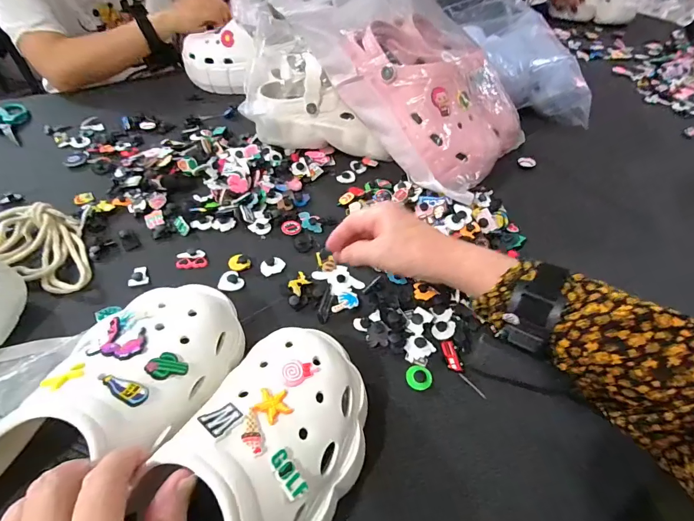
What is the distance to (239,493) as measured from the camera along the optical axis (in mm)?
207

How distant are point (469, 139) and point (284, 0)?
0.296m

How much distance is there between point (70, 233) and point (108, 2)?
2.280 feet

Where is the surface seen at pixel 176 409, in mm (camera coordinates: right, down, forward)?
(-123, 107, 273)

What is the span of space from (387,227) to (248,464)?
0.216 meters

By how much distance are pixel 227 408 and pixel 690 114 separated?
39.76 inches

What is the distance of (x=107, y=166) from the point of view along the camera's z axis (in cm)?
56.7

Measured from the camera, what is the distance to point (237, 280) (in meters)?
0.433

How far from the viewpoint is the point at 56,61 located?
702 millimetres

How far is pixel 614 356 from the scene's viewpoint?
257mm

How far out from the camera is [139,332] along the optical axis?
0.288 meters

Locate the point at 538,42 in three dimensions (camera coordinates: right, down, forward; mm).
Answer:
(346, -394, 686)

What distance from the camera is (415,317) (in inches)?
15.50

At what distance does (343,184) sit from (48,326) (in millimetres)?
395

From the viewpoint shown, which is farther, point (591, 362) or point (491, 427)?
point (491, 427)

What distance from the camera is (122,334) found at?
0.936 ft

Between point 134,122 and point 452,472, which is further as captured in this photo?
point 134,122

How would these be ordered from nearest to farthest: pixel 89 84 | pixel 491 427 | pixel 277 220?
pixel 491 427, pixel 277 220, pixel 89 84

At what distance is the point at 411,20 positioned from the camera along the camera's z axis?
0.564 m

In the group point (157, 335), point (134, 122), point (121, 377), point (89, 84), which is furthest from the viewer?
point (89, 84)

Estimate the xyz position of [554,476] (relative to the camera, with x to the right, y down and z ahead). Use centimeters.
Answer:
(17.4, 18.1, 31.9)

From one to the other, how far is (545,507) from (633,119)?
29.58 inches

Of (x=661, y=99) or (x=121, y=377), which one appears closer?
(x=121, y=377)
